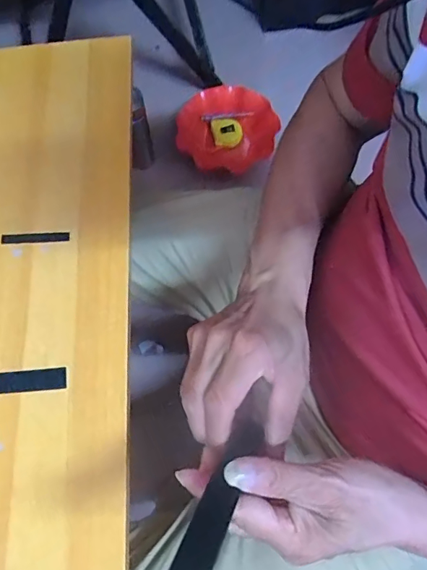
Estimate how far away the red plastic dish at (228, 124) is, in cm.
108.7
